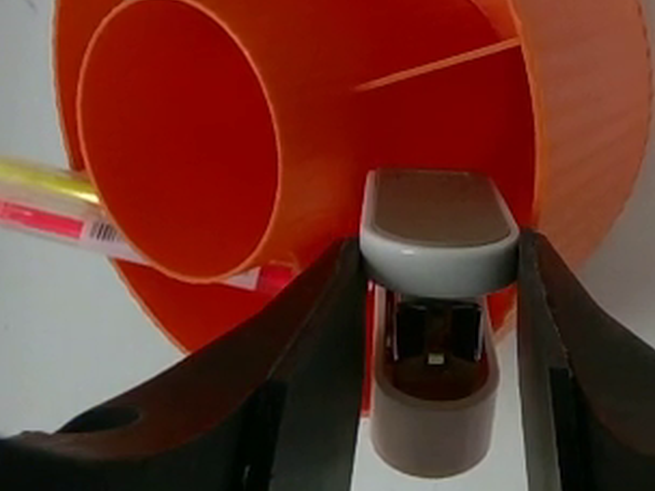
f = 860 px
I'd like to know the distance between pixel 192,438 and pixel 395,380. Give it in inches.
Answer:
3.2 in.
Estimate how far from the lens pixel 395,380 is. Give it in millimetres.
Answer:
145 mm.
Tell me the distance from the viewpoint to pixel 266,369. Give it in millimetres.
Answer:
92 mm.
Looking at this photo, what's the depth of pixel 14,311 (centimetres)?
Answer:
48.0 cm.
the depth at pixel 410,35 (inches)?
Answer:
7.7 in.
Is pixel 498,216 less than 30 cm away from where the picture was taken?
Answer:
Yes.
